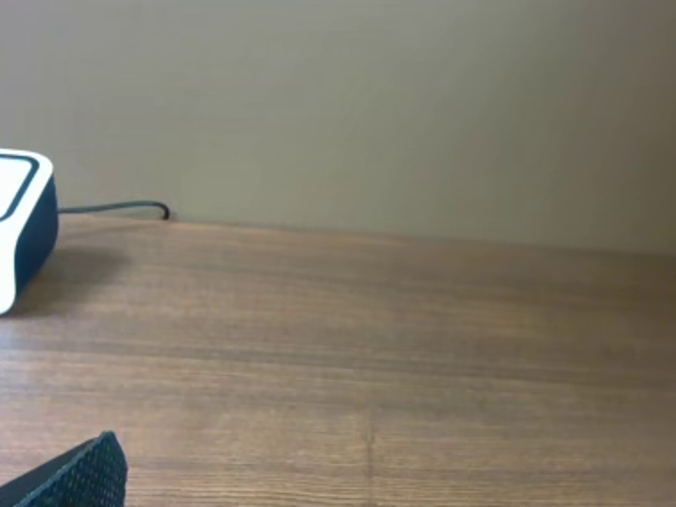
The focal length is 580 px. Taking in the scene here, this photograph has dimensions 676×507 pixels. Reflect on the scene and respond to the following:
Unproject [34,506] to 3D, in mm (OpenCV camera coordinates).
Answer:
(-38, 32, 77)

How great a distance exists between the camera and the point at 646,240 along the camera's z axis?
0.676 m

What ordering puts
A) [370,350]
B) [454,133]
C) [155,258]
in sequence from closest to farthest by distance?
[370,350]
[155,258]
[454,133]

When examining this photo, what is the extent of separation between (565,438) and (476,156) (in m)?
0.338

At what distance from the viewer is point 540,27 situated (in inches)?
22.46

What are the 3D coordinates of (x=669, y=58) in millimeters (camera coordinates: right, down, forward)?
(356, -211, 586)

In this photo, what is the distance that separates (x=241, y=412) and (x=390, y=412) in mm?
97

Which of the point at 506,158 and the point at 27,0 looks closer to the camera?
the point at 27,0

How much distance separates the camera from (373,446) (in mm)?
360

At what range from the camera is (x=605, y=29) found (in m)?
0.572

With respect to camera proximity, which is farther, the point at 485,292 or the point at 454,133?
the point at 454,133

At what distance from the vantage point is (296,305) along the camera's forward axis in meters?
0.506

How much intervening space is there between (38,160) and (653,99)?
605 mm

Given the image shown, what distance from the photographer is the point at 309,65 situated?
22.92 inches

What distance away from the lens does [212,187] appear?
0.633 m

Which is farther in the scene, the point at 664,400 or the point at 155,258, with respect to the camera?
the point at 155,258

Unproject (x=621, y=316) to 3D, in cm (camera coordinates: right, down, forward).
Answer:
(27.8, 6.2, 54.1)

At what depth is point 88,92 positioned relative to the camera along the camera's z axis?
0.587 metres

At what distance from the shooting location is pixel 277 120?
60.5cm

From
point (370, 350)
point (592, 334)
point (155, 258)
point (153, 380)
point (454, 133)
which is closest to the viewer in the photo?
point (153, 380)

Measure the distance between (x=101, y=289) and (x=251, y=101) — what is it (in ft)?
0.760

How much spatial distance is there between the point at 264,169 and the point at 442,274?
217 mm

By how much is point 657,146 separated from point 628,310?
20.7 cm
